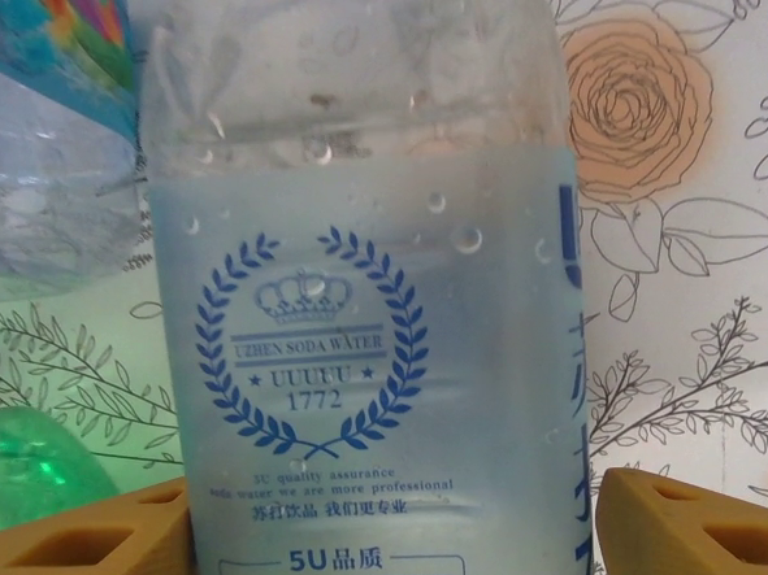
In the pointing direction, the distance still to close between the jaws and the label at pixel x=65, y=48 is 16 mm.
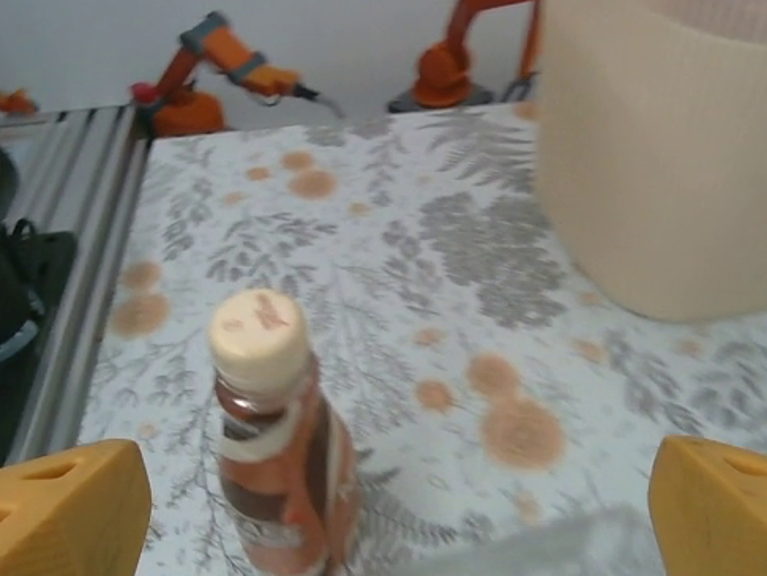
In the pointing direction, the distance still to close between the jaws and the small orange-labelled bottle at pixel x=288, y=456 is 101 mm.
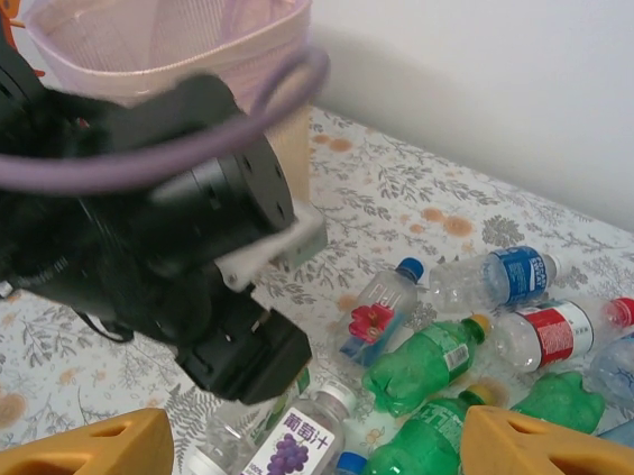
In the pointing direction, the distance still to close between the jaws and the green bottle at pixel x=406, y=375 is 267 mm.
